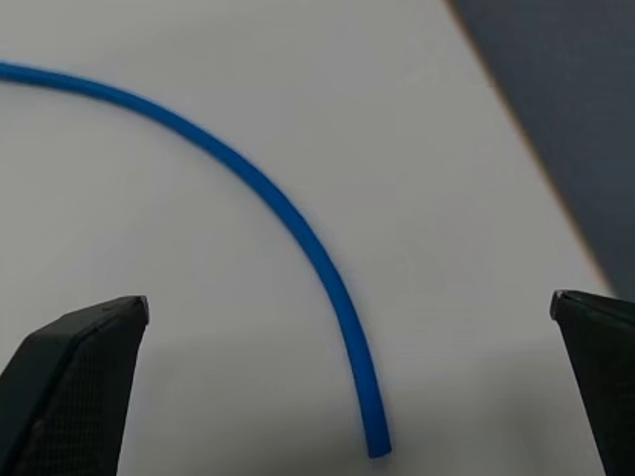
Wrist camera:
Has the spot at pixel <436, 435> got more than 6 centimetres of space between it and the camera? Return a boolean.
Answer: true
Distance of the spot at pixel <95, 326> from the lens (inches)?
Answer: Looks like 3.1 inches.
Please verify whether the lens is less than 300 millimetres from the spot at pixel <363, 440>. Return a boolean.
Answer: true
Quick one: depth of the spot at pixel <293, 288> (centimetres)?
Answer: Its depth is about 14.0 centimetres.
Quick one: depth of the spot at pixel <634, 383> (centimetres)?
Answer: I'd say 7.9 centimetres.
